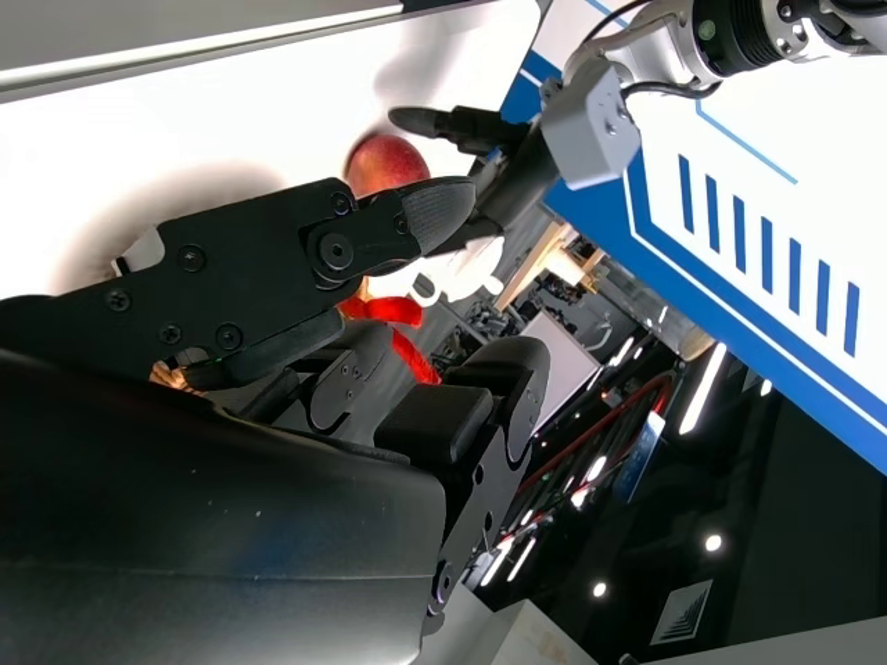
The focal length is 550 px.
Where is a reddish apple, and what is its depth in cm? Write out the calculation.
Position in the image: (385, 162)
Endpoints: (345, 172), (417, 152)
Size in pixels = sqrt((417 - 345)^2 + (172 - 152)^2) = 75 px
Physical size: about 6.1 cm
Distance from the camera = focal length * physical size / size in pixels = 550 * 6.1 / 75 = 44.7 cm
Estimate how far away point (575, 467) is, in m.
5.205
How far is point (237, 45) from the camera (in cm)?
27.8
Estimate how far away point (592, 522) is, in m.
4.745
